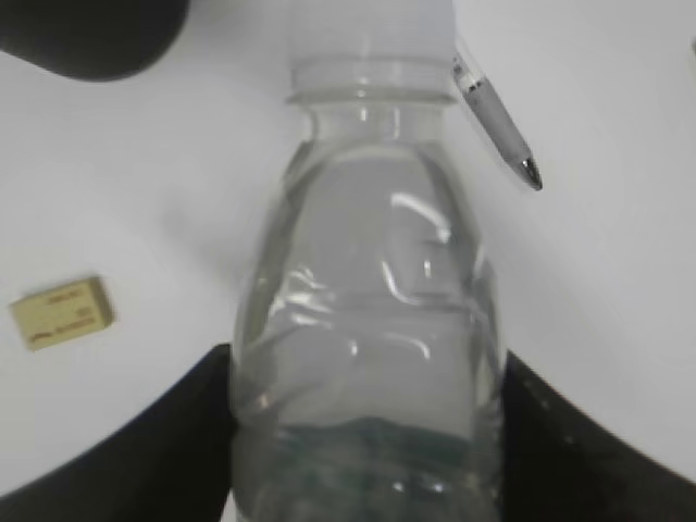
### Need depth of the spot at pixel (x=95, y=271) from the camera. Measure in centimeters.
Looks like 22.5 cm.

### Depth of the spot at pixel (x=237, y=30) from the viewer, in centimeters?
21.6 cm.

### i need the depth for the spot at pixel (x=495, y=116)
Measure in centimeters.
The spot at pixel (x=495, y=116) sits about 22.7 cm away.

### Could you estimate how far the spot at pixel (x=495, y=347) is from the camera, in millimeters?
Approximately 249 mm.

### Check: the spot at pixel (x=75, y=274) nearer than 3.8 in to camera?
no

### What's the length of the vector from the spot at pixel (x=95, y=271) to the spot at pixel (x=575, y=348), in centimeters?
That's roughly 22.0 cm.

